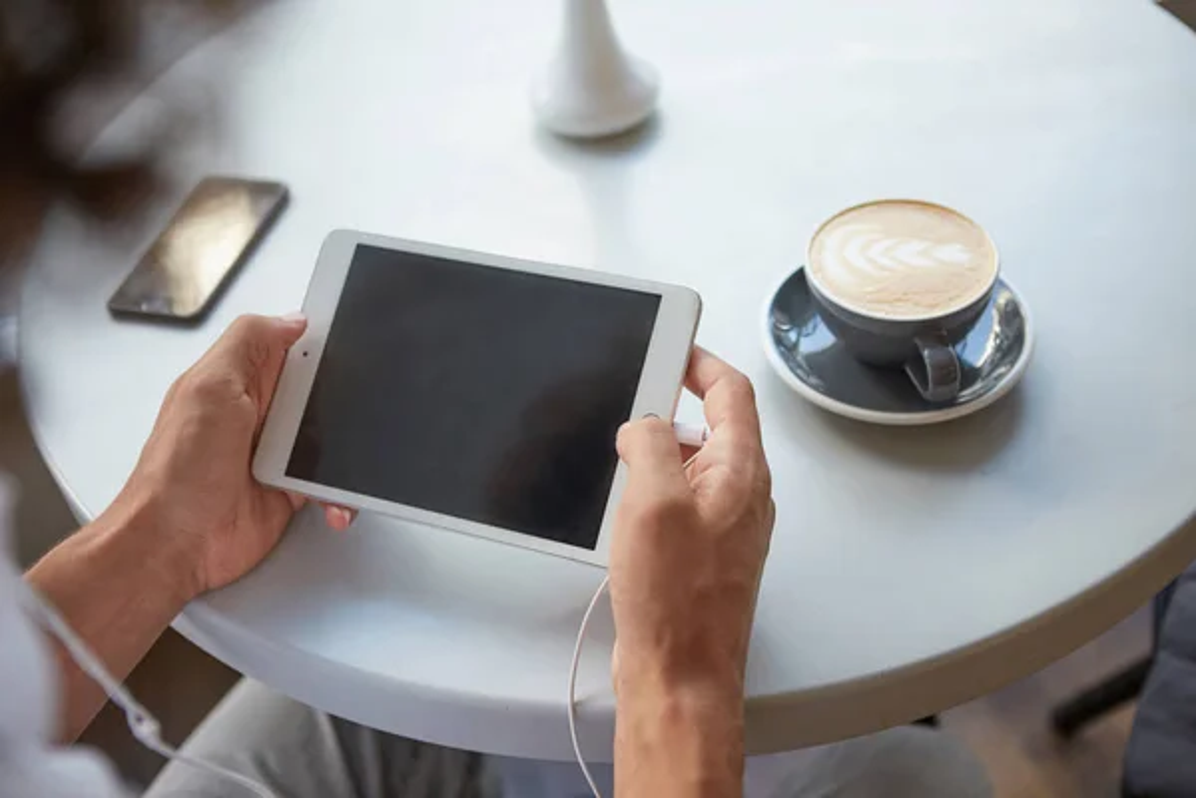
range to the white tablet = 886 millimetres.
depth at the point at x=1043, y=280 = 972 millimetres.
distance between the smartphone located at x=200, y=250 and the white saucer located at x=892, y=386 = 430 millimetres.
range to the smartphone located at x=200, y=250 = 1048 millimetres.
